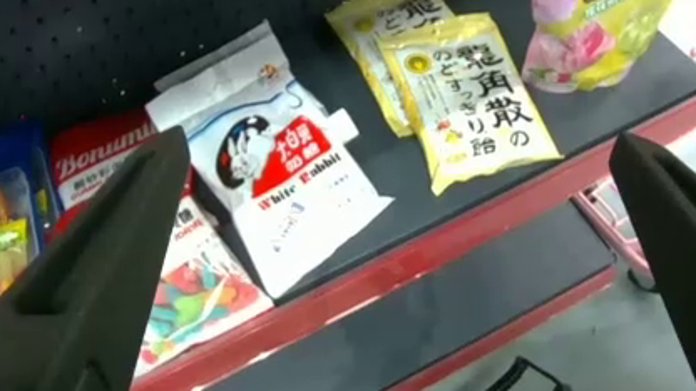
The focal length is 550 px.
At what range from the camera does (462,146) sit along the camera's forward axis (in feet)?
1.698

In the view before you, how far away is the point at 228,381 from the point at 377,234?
465 millimetres

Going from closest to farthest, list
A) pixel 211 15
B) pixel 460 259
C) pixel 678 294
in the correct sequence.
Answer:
pixel 678 294 → pixel 211 15 → pixel 460 259

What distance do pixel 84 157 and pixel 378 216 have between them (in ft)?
0.974

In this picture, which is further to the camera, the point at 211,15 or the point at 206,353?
the point at 211,15

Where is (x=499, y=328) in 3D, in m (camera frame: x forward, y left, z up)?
(0.872, -0.239, -0.210)

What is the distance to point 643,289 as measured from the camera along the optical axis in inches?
38.64

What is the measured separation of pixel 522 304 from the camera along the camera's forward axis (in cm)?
88.0

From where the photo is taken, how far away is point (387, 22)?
1.955ft

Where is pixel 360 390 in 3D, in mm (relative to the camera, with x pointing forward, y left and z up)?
(834, -19, -291)

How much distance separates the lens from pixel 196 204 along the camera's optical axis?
18.97 inches

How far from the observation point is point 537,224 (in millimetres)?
933

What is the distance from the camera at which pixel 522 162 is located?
1.726ft

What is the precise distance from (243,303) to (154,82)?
0.874 ft

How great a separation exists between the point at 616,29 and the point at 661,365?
666 millimetres

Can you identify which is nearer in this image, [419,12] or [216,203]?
[216,203]

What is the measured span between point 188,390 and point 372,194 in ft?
0.766

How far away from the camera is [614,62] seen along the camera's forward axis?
1.785 ft

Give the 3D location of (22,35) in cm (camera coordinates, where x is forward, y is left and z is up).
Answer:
(49.2, 29.0, 14.3)

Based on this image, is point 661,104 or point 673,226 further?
point 661,104

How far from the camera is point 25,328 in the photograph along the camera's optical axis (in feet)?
0.254

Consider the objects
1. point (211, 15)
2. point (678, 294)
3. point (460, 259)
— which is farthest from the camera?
point (460, 259)

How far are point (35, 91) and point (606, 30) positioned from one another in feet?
1.814
